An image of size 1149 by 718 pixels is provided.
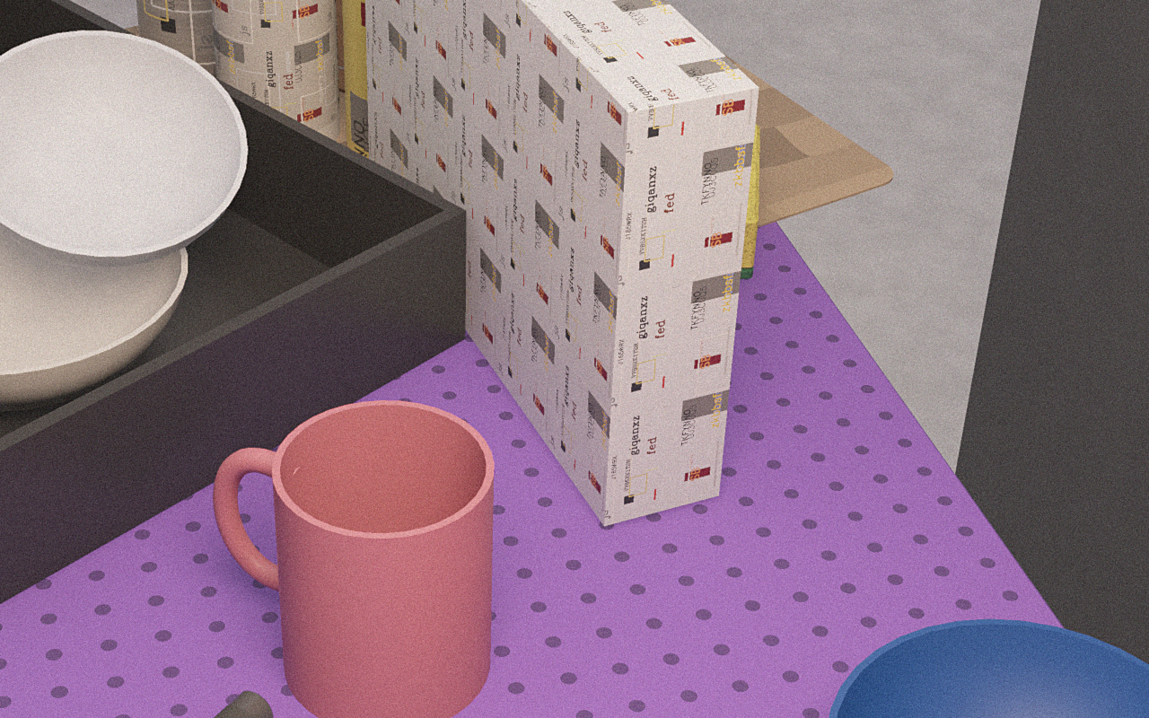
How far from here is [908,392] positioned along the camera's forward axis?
2.591 m

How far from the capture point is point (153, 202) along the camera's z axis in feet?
3.375

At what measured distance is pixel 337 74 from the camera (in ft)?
3.885

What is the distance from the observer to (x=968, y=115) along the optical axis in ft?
10.422

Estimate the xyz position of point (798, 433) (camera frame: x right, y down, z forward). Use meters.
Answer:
(0.106, 0.036, 0.996)

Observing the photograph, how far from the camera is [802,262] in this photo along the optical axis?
1.119 m

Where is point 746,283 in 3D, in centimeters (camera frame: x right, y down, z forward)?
(9.0, -4.0, 110.0)

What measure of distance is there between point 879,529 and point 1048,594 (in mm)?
602

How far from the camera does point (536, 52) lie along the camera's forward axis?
2.904 ft

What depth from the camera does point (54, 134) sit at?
3.395 feet

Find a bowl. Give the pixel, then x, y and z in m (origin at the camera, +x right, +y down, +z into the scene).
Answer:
(113, 148), at (-0.228, -0.104, 1.041)

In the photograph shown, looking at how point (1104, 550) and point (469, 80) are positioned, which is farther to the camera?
point (1104, 550)

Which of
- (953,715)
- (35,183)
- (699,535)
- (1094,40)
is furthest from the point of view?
(1094,40)

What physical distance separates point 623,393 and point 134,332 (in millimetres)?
228

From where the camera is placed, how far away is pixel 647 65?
842mm

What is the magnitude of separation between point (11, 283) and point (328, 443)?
0.952 feet

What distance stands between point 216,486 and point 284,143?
0.279m

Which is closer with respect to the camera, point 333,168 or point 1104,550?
point 333,168
